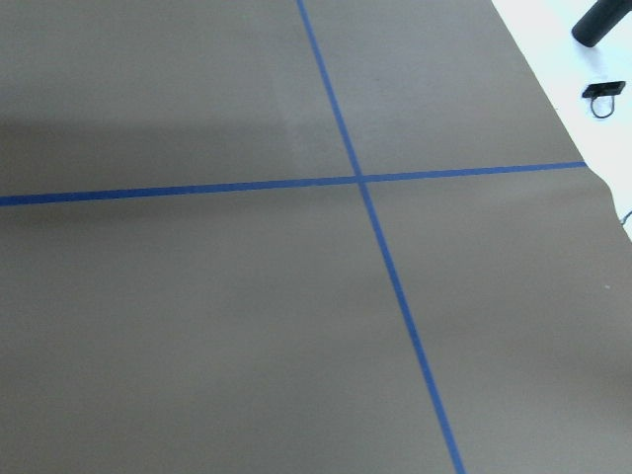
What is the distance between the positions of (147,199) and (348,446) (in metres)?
0.308

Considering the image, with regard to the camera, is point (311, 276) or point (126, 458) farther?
point (311, 276)

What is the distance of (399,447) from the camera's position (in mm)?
427

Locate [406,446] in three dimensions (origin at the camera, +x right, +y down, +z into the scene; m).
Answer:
(0.084, 0.199, 0.429)

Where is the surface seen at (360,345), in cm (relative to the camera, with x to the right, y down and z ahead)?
(4.4, 11.1, 46.2)

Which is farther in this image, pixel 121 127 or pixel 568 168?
pixel 568 168

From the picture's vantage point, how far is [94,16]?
1.819 feet

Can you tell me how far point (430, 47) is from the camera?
73.0 cm

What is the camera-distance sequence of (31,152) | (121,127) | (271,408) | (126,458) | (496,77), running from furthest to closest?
(496,77)
(121,127)
(31,152)
(271,408)
(126,458)

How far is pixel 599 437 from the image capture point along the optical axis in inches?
19.52

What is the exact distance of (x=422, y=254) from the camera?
0.538 meters

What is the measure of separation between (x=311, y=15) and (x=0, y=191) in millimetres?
480

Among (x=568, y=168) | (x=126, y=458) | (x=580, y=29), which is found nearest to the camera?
(x=126, y=458)

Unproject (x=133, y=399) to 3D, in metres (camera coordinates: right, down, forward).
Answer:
(-0.152, 0.136, 0.379)

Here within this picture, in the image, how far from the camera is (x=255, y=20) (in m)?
0.638

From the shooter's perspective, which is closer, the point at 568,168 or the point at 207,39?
the point at 207,39

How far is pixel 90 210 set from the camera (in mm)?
442

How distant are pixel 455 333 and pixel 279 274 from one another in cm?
20.5

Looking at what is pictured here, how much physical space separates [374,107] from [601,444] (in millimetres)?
485

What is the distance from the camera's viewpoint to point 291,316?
45.4 cm

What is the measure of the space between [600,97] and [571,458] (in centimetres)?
85.2

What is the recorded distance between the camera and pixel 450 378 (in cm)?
47.5

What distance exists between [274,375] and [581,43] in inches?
44.38
